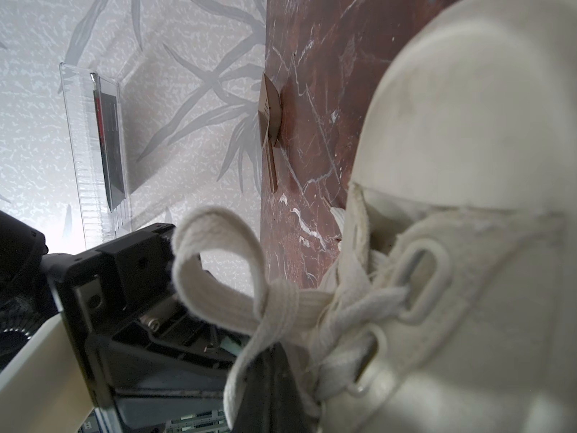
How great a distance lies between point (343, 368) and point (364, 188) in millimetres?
60

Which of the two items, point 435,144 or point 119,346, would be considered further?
point 119,346

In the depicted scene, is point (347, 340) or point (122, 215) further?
point (122, 215)

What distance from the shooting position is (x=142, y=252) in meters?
0.13

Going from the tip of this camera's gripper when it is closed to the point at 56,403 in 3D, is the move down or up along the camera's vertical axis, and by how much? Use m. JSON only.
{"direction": "down", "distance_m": 0.030}

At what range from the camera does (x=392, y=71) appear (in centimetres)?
7.8

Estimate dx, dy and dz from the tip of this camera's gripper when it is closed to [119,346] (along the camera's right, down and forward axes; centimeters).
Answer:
(-6.3, 0.1, 0.4)

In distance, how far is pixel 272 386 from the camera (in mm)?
71

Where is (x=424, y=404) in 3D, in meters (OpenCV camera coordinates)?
(0.034, 0.044, 0.064)

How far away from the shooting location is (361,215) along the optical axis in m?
0.10

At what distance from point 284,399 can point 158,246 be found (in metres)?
0.11

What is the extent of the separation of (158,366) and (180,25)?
65.0cm

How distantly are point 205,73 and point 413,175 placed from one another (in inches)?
24.57

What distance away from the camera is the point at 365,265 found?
0.09 m

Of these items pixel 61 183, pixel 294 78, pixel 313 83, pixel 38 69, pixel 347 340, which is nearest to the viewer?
pixel 347 340

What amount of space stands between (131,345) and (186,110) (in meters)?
0.58

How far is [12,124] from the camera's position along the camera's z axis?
48.3cm

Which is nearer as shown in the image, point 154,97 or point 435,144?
point 435,144

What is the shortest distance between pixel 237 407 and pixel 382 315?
56 mm

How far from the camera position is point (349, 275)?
0.299ft

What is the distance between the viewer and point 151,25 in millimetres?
509

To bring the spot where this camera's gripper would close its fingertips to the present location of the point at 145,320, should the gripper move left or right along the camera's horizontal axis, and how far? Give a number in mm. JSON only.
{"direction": "left", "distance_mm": 60}

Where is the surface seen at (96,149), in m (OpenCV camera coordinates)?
(-0.375, -0.122, 0.446)

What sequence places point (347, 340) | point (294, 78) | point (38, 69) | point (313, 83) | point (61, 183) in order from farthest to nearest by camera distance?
point (61, 183) → point (38, 69) → point (294, 78) → point (313, 83) → point (347, 340)

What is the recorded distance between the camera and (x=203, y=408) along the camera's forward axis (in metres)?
0.10

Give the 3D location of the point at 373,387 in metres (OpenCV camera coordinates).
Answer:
(0.025, 0.047, 0.074)

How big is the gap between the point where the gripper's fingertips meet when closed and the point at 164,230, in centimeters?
9.3
